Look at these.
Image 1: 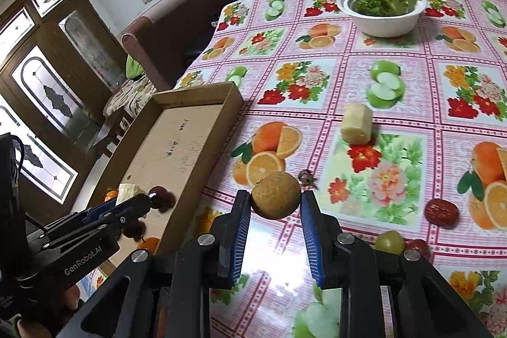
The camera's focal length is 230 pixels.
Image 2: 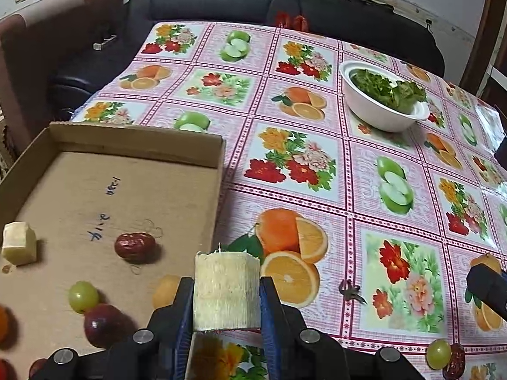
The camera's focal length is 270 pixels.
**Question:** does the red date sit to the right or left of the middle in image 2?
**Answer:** Left.

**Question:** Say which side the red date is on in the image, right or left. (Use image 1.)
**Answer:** Right.

